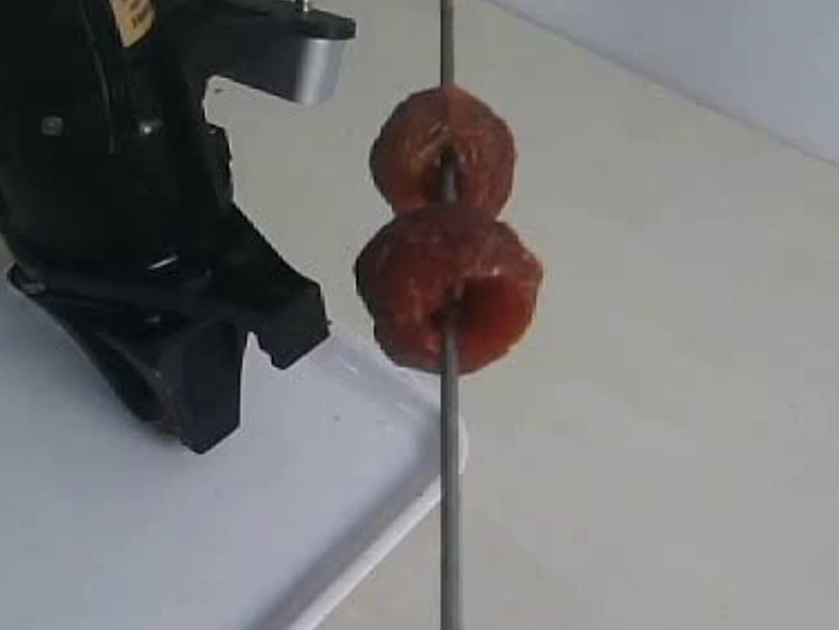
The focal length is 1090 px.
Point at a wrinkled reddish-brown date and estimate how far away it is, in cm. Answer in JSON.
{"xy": [439, 254], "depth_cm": 13.1}
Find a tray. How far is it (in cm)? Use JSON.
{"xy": [10, 599], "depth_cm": 36.8}
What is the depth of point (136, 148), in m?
0.30
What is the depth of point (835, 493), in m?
0.44
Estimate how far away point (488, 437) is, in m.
0.43
